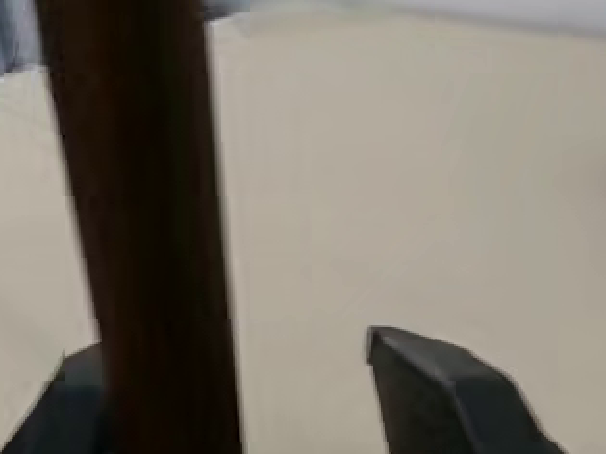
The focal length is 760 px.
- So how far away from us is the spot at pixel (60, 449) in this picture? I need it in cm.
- 6.7 centimeters.
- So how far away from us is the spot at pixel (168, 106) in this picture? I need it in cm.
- 5.5 centimeters.
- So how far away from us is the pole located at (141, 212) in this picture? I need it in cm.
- 5.7 centimeters.
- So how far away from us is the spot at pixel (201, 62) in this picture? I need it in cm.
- 5.6 centimeters.
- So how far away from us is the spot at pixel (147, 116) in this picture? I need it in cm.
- 5.5 centimeters.
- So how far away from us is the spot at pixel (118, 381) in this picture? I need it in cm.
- 6.3 centimeters.
